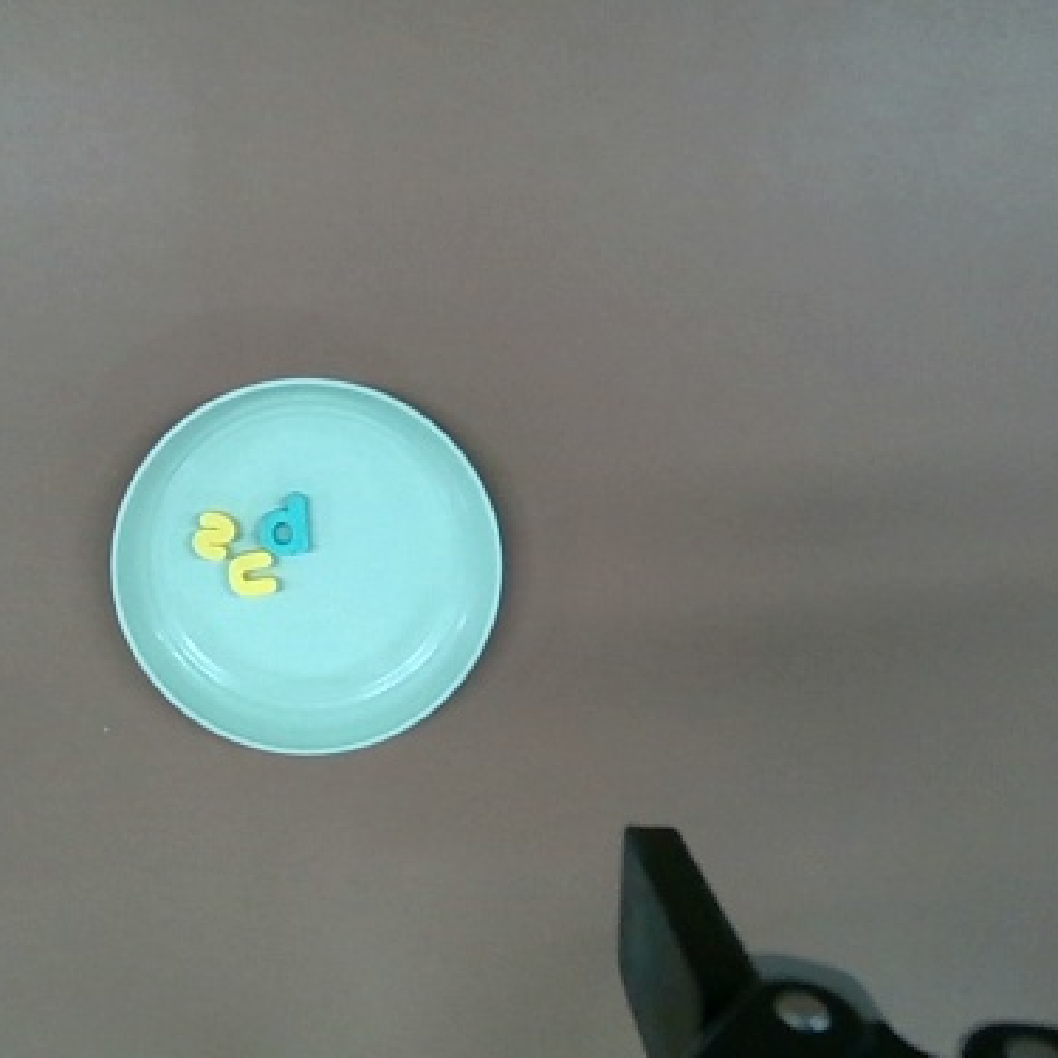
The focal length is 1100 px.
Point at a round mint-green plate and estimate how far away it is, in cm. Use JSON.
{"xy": [334, 661], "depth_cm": 58.6}
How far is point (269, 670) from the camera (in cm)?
58.6
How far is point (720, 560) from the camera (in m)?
0.583
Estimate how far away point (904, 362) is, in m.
0.566
